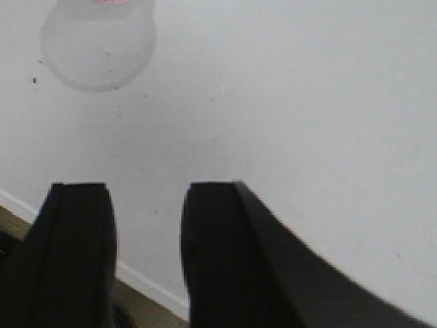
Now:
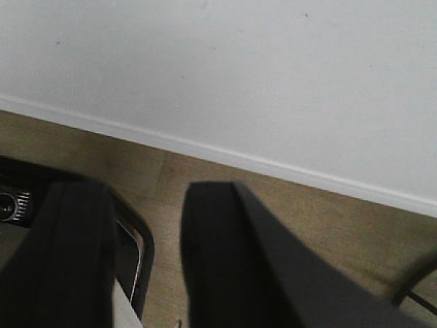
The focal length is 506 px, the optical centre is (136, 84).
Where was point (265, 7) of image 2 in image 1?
[360, 238]
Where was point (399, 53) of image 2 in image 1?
out of view
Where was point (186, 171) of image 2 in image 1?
hidden
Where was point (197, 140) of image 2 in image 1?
out of view
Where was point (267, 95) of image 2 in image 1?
out of view
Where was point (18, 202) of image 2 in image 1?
hidden
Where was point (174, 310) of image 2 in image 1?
out of view
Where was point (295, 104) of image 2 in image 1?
out of view
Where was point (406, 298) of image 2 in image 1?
out of view
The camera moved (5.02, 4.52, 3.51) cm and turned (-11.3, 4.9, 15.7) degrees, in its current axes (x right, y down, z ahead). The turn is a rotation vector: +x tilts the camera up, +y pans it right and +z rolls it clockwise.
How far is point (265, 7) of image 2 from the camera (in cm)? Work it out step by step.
Same point in image 1: (360, 238)
Lens distortion: small
With the camera's turn undone = (360, 238) rotated by (11.3, -4.9, -15.7) degrees = (323, 76)
Disparity in y = 76 - 7 = 69 px
Pixels from centre = 76 - 84 = -8 px
Depth = (focal length · move down - pixels from centre · move ahead) / disparity = (506 · 4.52 - (-8) · 3.51) / 69 = (2287.12 - (-28.08)) / 69 = 2315.2 / 69 = 33.6 cm
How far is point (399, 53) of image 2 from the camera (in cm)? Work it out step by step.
Same point in image 1: out of view, so can't triangulate
Depth by eye ≈ 33.6 cm
